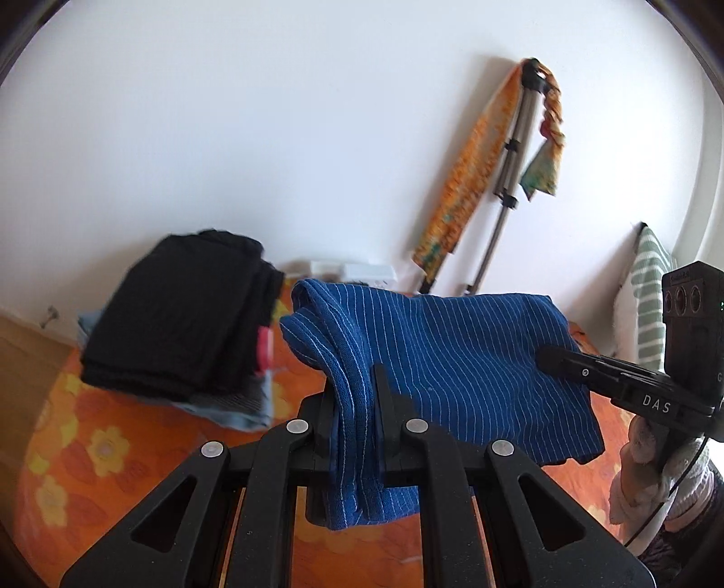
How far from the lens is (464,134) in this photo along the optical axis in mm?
379

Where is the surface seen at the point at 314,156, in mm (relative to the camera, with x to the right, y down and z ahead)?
(-66, -221, 385)

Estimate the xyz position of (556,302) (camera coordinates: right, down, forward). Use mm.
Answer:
(557, 7, 630)

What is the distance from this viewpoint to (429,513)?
5.0 centimetres

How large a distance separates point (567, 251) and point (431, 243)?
1.293 feet

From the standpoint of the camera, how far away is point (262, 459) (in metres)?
0.065

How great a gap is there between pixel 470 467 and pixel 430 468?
16mm

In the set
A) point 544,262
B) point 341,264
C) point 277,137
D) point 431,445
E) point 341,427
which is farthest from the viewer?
point 544,262

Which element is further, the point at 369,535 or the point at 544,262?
the point at 544,262

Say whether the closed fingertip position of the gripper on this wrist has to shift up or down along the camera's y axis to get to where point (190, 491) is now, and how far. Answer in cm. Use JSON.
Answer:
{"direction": "down", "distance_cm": 1.8}

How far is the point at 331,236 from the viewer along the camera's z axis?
467mm

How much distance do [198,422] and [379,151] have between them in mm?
447

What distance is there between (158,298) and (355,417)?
0.822 feet

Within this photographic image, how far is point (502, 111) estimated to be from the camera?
1.067 ft

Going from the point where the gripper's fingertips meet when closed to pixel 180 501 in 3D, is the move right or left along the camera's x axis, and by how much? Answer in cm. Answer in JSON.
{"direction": "left", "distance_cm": 4.6}

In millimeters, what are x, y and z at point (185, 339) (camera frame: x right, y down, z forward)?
(-154, 35, 214)

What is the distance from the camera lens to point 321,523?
92mm

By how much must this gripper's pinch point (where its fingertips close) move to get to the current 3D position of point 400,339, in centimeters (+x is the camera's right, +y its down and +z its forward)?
(2.3, -1.5, 1.1)

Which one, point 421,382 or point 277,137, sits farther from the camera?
point 277,137

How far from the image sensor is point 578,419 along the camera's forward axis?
129 mm

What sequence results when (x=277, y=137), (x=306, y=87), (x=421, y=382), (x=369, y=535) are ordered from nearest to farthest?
(x=421, y=382)
(x=369, y=535)
(x=306, y=87)
(x=277, y=137)

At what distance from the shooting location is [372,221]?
460mm

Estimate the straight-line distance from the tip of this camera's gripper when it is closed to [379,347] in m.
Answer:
0.017

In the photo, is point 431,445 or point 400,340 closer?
point 431,445

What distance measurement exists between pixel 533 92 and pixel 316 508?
54.1 centimetres

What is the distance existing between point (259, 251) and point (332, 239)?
14.6 cm

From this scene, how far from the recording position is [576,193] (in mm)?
447
